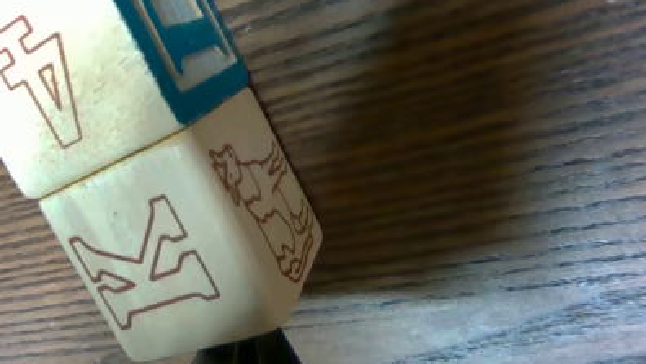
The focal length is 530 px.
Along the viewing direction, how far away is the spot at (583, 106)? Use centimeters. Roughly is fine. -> ~9 cm
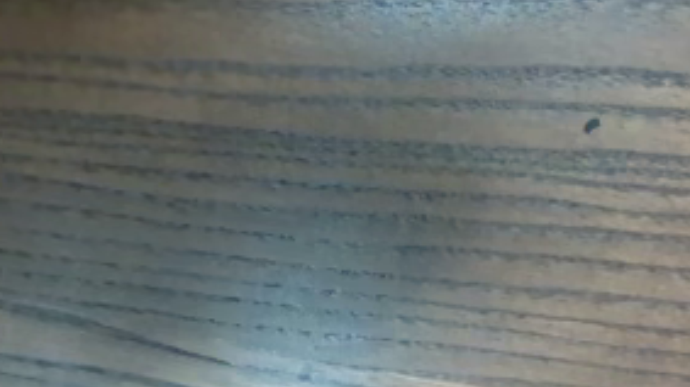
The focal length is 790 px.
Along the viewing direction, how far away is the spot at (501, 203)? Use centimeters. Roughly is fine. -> ~16 cm
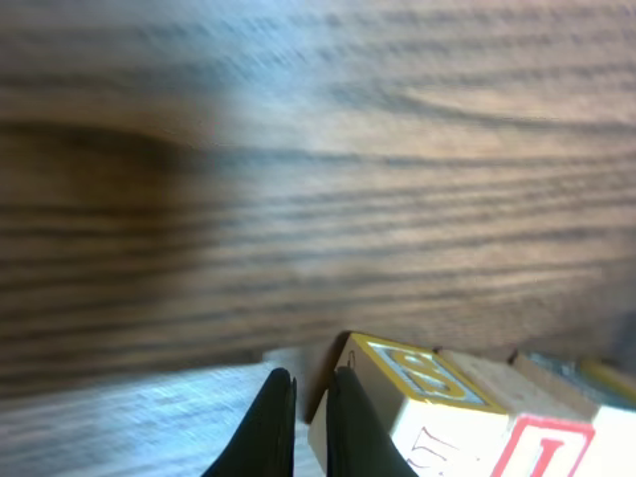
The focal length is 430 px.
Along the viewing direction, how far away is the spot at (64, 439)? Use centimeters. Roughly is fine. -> ~9 cm
